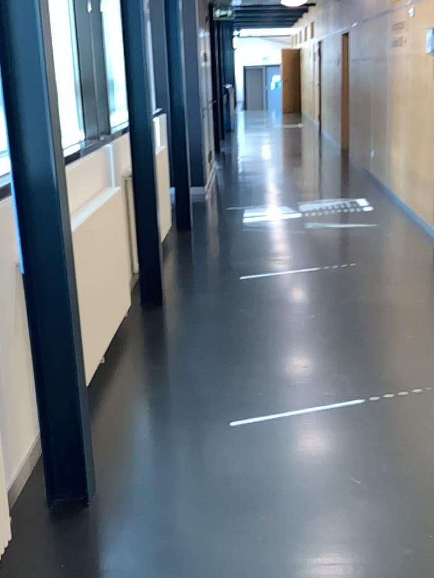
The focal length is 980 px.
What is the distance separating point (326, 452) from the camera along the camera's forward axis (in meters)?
4.00

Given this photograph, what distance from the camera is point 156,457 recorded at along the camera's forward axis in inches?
158

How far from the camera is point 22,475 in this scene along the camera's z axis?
3.50 metres

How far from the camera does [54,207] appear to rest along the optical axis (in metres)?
3.48

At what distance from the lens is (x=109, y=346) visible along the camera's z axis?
4.98 meters

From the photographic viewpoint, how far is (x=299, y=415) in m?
4.41

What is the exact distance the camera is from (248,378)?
4.93 m
